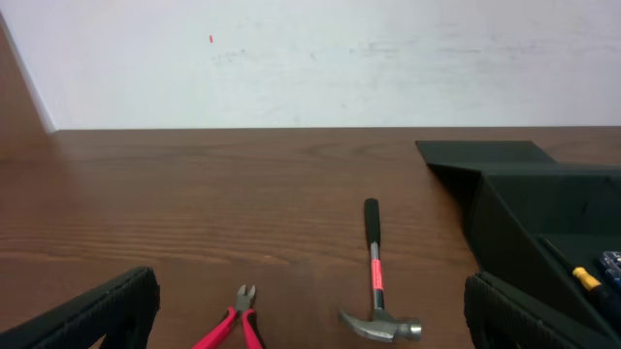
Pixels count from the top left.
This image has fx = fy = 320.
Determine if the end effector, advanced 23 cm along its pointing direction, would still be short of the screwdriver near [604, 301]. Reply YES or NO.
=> NO
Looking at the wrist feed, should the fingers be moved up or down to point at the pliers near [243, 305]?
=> down
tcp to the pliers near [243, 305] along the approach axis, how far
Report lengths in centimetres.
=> 12.2 cm
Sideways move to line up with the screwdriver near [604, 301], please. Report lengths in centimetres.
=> right 24.3 cm
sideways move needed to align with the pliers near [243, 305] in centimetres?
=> left 5.9 cm
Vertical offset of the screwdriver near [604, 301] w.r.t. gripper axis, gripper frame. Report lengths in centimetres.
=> down 13.5 cm
